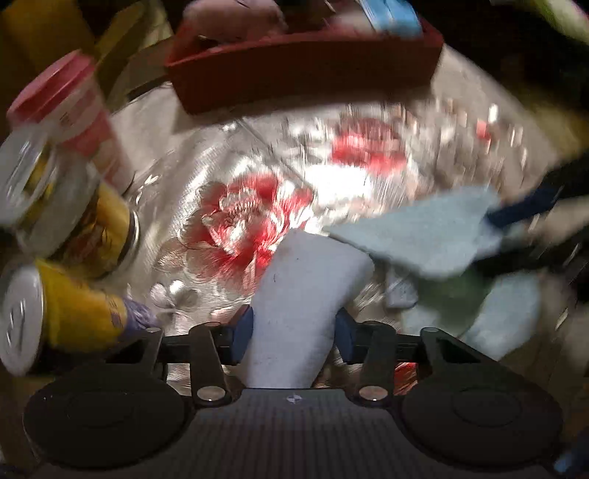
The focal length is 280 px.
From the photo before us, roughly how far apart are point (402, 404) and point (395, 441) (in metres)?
0.012

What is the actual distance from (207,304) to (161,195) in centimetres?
10.9

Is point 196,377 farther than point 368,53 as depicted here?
No

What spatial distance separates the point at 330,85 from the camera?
0.259m

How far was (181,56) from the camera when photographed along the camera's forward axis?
21.9 cm

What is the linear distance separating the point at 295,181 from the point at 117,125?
24.0cm

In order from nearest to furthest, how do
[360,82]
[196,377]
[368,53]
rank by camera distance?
[196,377] → [368,53] → [360,82]

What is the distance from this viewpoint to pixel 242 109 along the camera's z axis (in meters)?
0.255

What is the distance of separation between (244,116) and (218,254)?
0.147 meters

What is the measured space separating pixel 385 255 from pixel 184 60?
0.246 metres

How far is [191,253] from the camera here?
20.1 cm

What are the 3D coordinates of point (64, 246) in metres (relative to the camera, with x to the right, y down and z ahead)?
(-0.151, -0.001, 0.135)

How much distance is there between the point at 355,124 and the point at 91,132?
0.232 metres

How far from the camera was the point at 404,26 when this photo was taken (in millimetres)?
185

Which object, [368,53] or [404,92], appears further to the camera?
[404,92]

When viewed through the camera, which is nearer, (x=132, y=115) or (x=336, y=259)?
(x=336, y=259)

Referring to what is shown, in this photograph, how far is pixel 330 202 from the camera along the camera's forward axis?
0.212 metres

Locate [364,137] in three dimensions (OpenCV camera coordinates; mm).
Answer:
(66, -103, 235)

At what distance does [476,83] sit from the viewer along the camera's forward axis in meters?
0.270

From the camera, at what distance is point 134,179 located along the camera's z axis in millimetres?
229

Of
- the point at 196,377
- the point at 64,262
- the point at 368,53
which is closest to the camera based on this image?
the point at 196,377

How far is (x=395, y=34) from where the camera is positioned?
0.641 feet

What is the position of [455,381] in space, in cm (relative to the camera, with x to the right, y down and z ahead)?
(4.4, 3.6, 5.8)
